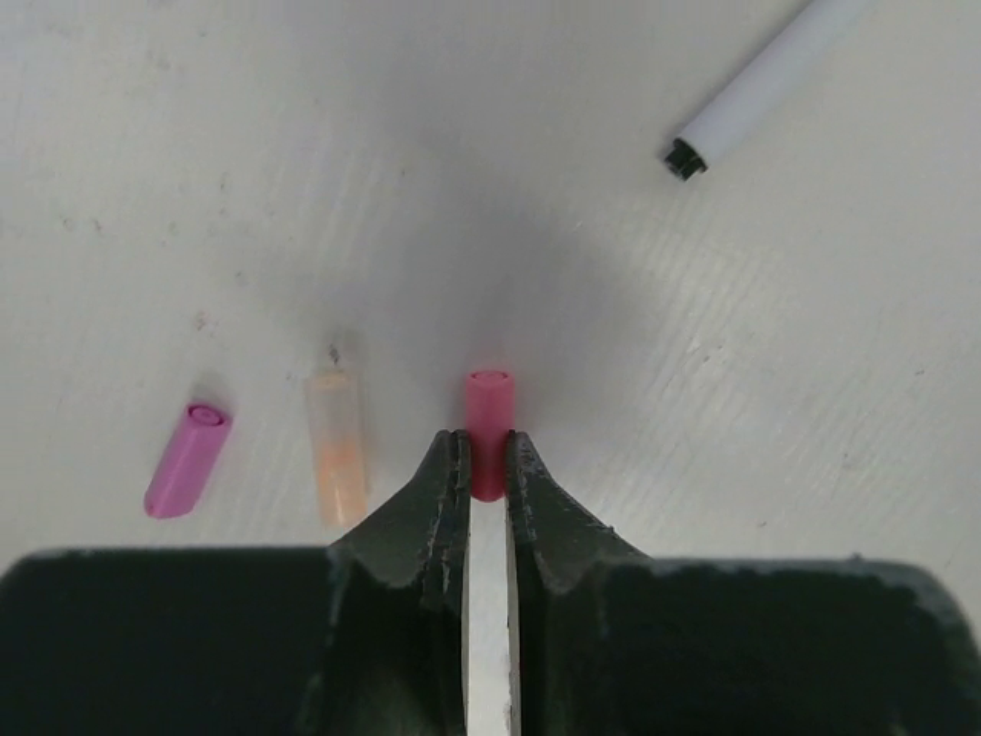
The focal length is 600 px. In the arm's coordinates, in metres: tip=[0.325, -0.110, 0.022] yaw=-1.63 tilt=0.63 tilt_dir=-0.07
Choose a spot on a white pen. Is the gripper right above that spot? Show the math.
White pen: pixel (791, 54)
Going straight down, the gripper lands at: (491, 446)
Error right in the image ≈ 0.064 m
Error up in the image ≈ 0.088 m
Image right, in the arm's axes = (cos(yaw), sin(yaw)) = (cos(-1.63), sin(-1.63)) = (-0.059, -0.998)
Image up, in the arm's axes = (-sin(yaw), cos(yaw)) = (0.998, -0.059)
Move = error right · image right + error up · image up = 0.064 · (-0.059, -0.998) + 0.088 · (0.998, -0.059) = (0.084, -0.069) m
Target = tip + move = (0.325, -0.110) + (0.084, -0.069) = (0.409, -0.179) m
Distance to move = √(0.084² + (-0.069)²) = 0.109 m
Lined up (within 0.02 m)? 0.109 ≥ 0.02, so no
